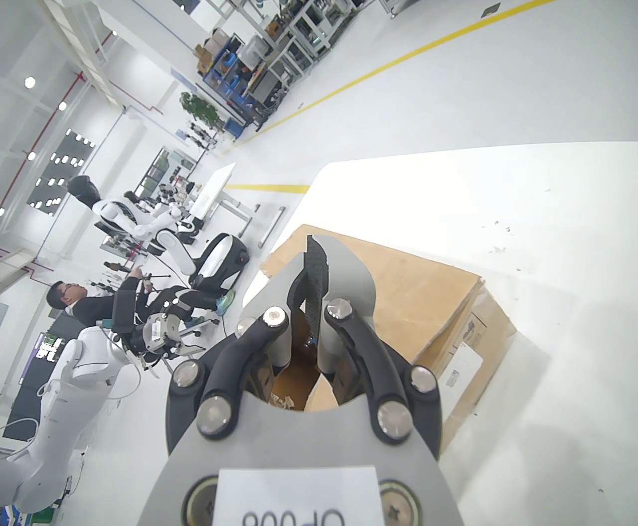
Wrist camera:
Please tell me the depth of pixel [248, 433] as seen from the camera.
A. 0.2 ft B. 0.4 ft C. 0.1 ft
A.
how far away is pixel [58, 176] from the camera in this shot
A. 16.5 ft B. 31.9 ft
A.
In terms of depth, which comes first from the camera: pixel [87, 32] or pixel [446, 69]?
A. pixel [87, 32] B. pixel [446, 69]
B.
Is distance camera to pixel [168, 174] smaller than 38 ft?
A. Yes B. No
A.
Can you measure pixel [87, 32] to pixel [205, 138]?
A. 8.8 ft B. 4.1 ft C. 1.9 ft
A.
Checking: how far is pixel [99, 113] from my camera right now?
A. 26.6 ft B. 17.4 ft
B.
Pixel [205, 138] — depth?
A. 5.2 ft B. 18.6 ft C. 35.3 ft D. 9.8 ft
B.
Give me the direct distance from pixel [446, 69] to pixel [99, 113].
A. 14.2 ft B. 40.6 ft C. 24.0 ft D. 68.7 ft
C.
